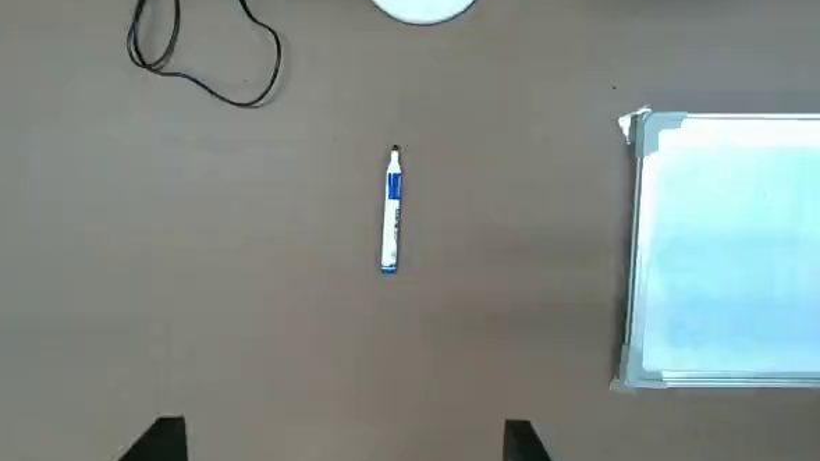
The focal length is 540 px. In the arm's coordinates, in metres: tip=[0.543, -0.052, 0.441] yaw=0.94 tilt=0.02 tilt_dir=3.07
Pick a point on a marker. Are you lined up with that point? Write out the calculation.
Marker: pixel (394, 172)
Spot straight below the gripper: (380, 255)
Gap right in the image ≈ 0.015 m
Gap up in the image ≈ 0.090 m
Image right, in the arm's axes = (cos(yaw), sin(yaw)) = (cos(0.94), sin(0.94)) = (0.590, 0.808)
Image up, in the arm's axes = (-sin(yaw), cos(yaw)) = (-0.808, 0.590)
Move = gap right × image right + gap up × image up = 0.015 × (0.590, 0.808) + 0.090 × (-0.808, 0.590) = (-0.064, 0.065) m
Goal = tip + move = (0.543, -0.052) + (-0.064, 0.065) = (0.479, 0.013) m
Distance to move = √((-0.064)² + 0.065²) = 0.091 m
Lined up (within 0.02 m)? 0.091 ≥ 0.02, so no
